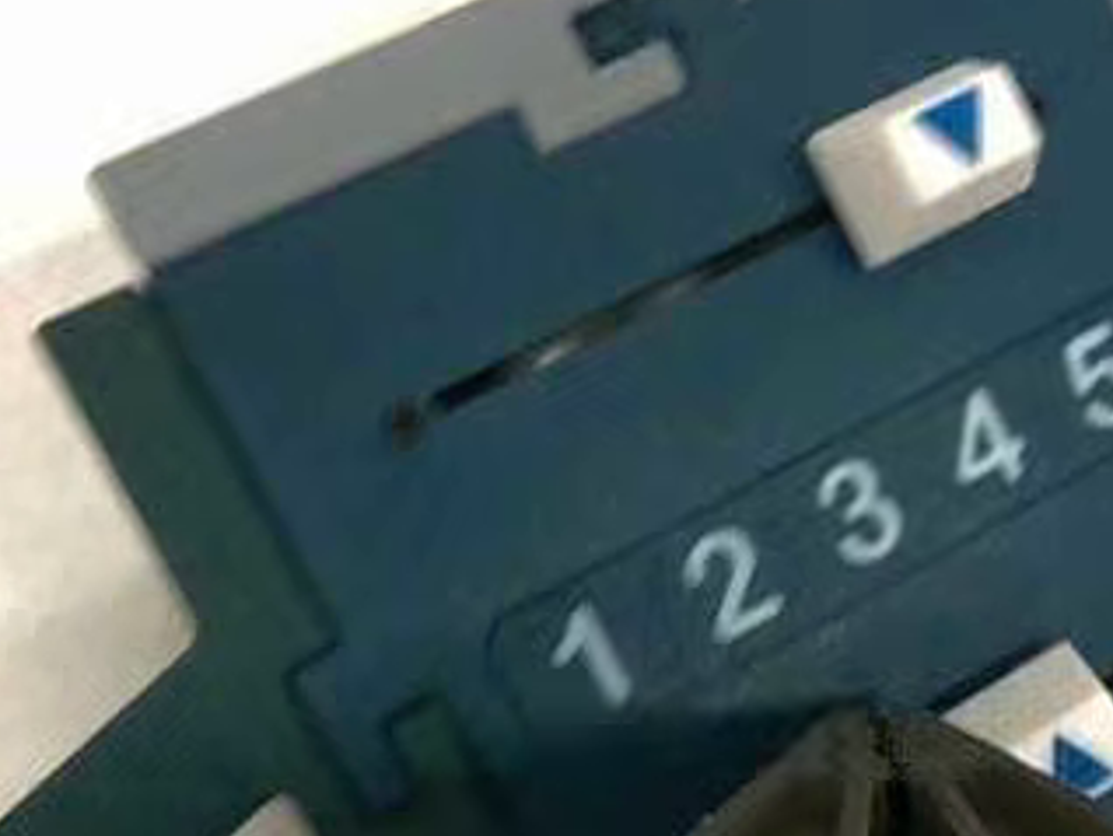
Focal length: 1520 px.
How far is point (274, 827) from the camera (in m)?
0.22
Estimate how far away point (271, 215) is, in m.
0.14
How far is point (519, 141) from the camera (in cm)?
14.3
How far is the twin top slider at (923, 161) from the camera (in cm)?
13.8
